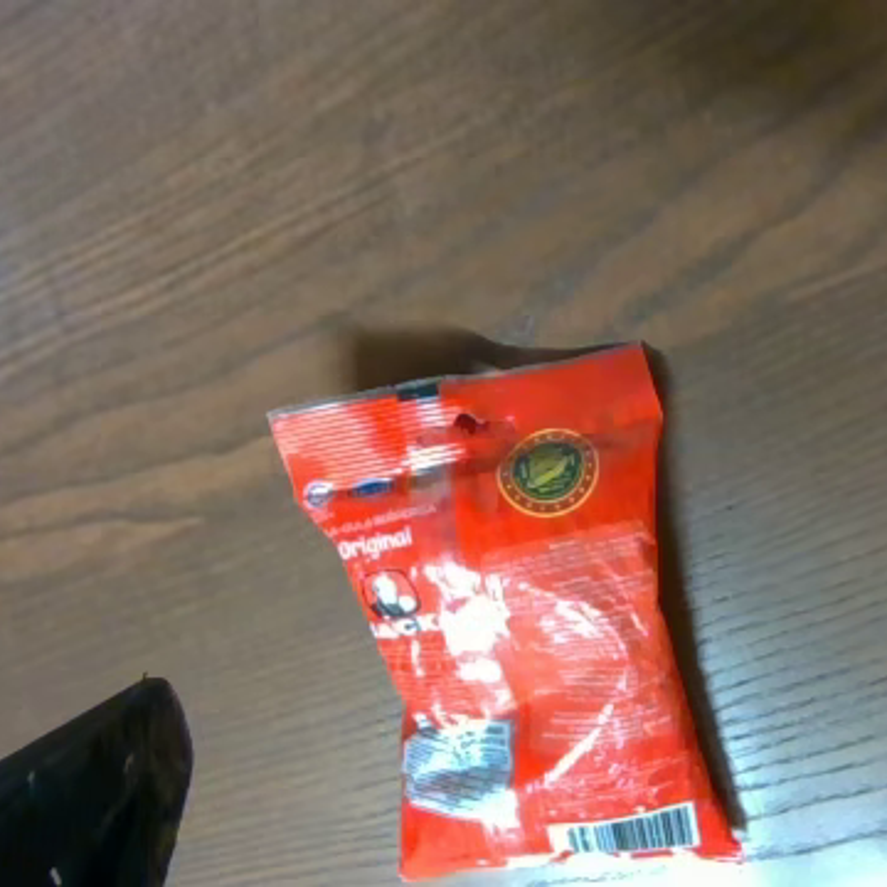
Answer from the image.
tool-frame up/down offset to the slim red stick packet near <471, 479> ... down by 0.035 m
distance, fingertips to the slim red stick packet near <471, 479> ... 0.141 m
